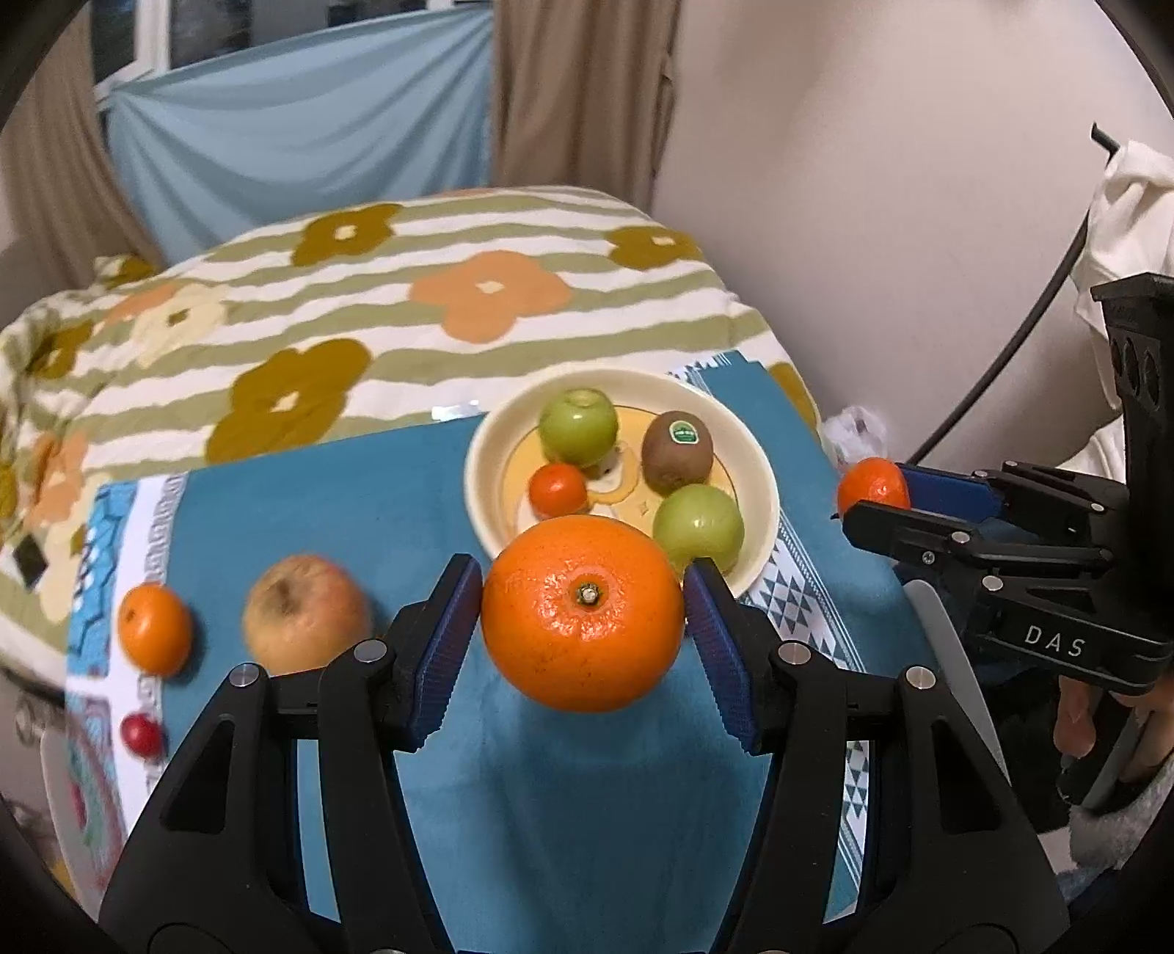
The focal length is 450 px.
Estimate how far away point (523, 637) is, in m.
0.103
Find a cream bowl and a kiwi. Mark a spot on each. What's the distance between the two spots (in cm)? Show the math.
Cream bowl: pixel (481, 470), depth ~ 27.5 cm
Kiwi: pixel (679, 452), depth ~ 28.4 cm
Offset across the image ~ 12.5 cm
Depth offset = 28.4 - 27.5 = 0.9 cm
Distance = sqrt(offset across the image**2 + depth offset**2) = sqrt(12.5**2 + 0.9**2) = 12.5 cm
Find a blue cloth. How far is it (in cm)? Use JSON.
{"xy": [353, 514], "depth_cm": 27.6}
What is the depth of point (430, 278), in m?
0.781
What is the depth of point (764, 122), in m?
0.784
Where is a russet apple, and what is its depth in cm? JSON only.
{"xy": [309, 613], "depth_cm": 17.1}
